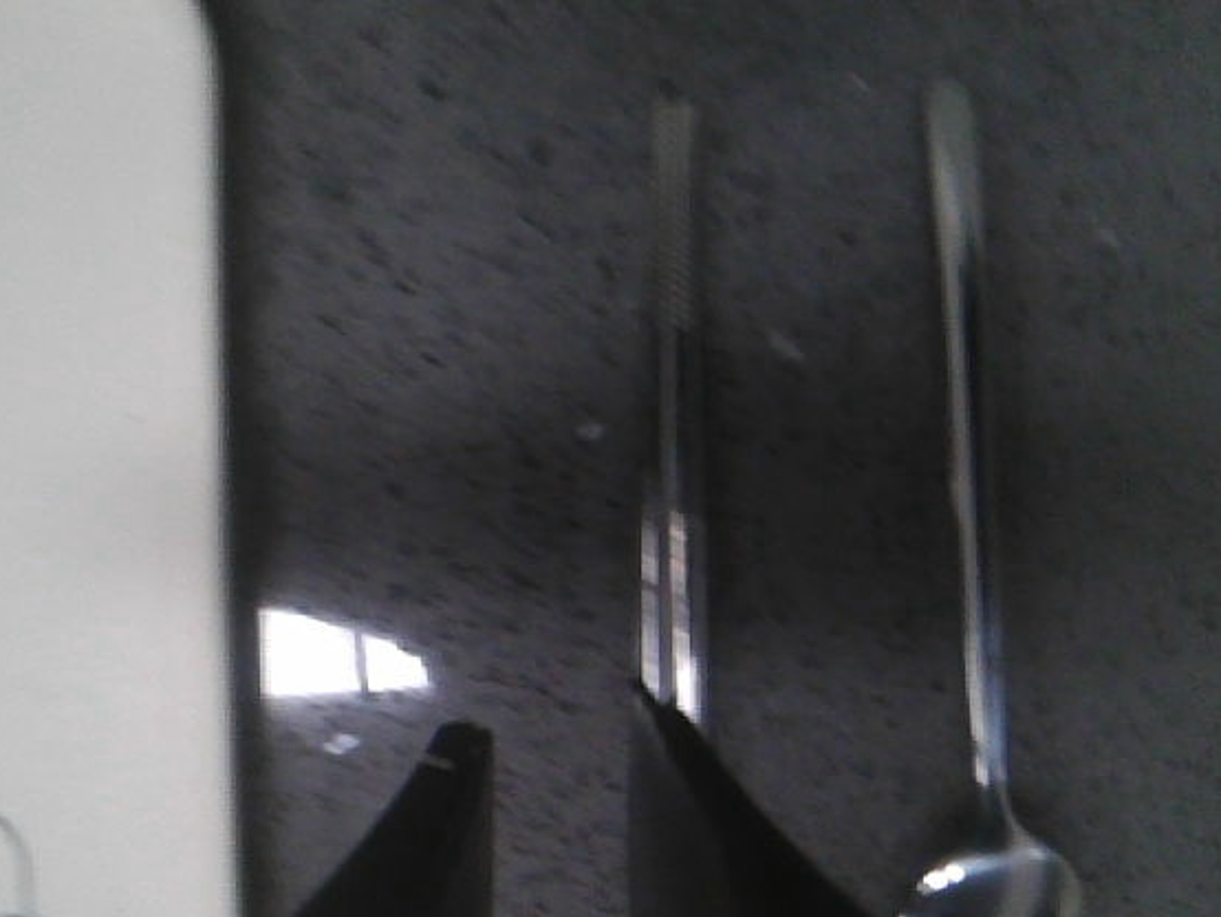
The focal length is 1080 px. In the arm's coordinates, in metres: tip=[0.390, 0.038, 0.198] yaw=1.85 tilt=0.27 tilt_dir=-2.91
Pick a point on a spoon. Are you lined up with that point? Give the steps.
Spoon: pixel (990, 913)
Going straight down, the gripper lands at: (563, 638)
Gap right in the image: about 0.081 m
Gap up in the image: about -0.058 m
Image right, in the arm's axes = (cos(yaw), sin(yaw)) = (cos(1.85), sin(1.85)) = (-0.276, 0.961)
Image up, in the arm's axes = (-sin(yaw), cos(yaw)) = (-0.961, -0.276)
Move = gap right * image right + gap up * image up = 0.081 * (-0.276, 0.961) + (-0.058) * (-0.961, -0.276) = (0.033, 0.094) m
Goal = tip + move = (0.390, 0.038) + (0.033, 0.094) = (0.423, 0.132) m
Length of the move = sqrt(0.033^2 + 0.094^2) = 0.100 m
Lined up (within 0.02 m)? 0.100 >= 0.02, so no
